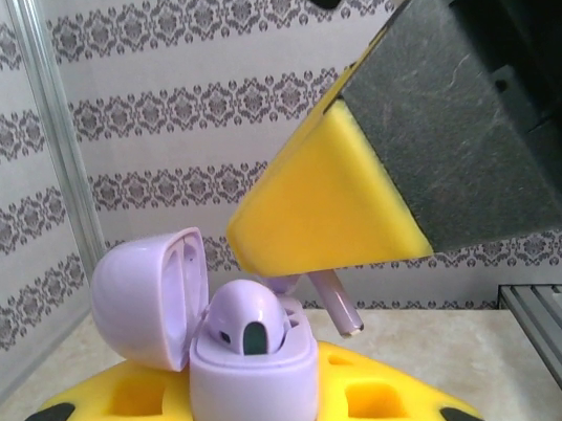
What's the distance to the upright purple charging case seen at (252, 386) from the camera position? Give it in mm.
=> 55
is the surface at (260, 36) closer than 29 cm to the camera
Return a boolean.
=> False
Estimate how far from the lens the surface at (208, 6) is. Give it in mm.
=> 609
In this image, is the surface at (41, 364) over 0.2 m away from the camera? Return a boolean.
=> True
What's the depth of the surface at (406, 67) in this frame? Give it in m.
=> 0.081
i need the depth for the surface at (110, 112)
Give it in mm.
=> 691
